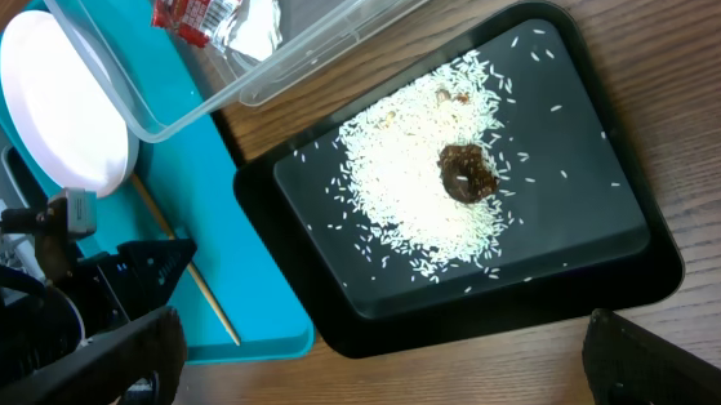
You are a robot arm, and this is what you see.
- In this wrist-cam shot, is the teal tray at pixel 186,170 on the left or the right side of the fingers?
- Left.
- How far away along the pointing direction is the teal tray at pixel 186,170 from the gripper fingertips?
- ~30.1 cm.
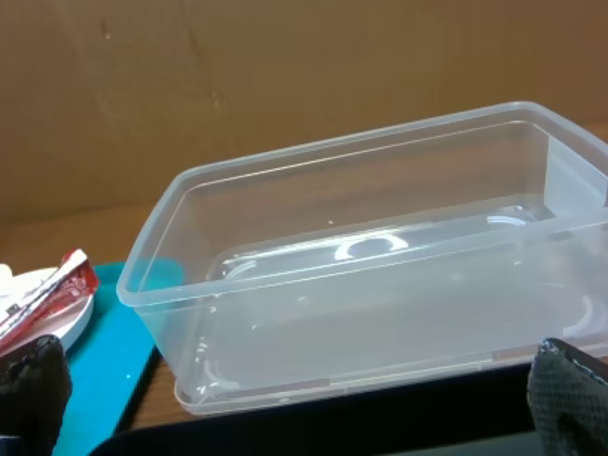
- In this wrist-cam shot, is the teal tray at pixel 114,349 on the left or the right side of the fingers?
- Left.
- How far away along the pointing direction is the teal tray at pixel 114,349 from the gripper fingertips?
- ~23.5 cm.
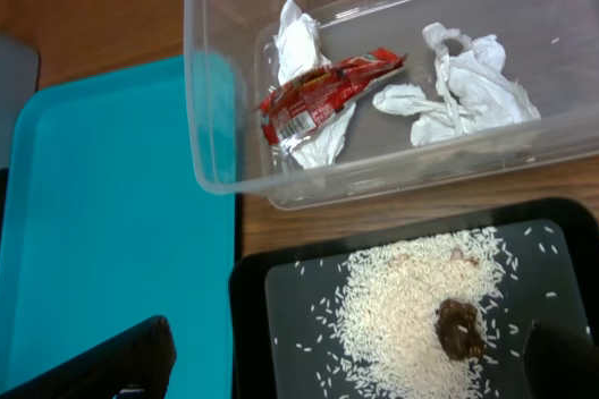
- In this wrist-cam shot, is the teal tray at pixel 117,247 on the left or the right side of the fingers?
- Left.
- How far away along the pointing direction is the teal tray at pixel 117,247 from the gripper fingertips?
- ~25.9 cm.
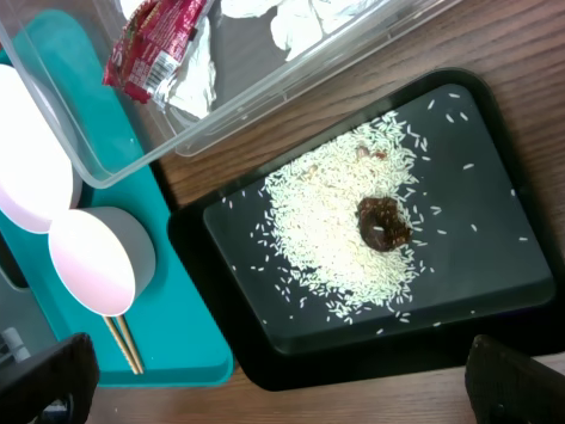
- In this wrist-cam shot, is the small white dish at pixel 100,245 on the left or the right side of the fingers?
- Left.
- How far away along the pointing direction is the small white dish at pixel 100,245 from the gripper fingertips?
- ~28.7 cm.
